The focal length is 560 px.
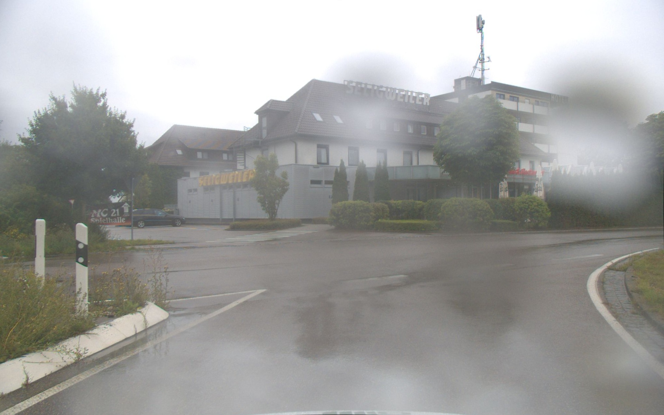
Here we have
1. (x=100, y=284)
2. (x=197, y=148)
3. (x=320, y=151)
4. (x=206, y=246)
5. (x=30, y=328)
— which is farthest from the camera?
(x=197, y=148)

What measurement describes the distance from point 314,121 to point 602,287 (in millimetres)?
37641

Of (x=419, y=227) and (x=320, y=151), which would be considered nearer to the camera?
(x=419, y=227)

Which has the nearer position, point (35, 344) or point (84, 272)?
point (35, 344)

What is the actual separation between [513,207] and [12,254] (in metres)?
27.8

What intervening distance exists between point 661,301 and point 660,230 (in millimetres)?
1012

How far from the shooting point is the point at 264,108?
48.5 metres

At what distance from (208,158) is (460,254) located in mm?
62024

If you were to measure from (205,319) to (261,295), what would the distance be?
179 cm

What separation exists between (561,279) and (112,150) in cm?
1888

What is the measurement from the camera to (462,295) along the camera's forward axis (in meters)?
8.80

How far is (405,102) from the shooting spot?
5565 cm

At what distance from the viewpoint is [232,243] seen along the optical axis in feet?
73.2

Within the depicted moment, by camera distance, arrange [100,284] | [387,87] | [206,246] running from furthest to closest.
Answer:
[387,87] → [206,246] → [100,284]

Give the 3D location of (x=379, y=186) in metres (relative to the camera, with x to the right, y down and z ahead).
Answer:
(2.93, -1.15, 38.92)

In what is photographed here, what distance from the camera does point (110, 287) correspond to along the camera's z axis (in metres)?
6.94

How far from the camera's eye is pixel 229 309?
320 inches

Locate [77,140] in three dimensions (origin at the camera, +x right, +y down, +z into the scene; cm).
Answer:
(-1031, -241, 2217)

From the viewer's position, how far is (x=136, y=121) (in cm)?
2570

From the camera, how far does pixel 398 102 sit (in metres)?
55.9

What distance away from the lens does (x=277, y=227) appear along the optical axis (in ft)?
103

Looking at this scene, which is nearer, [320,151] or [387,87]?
[320,151]

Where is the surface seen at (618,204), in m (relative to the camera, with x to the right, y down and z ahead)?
(15.19, 0.00, 30.17)
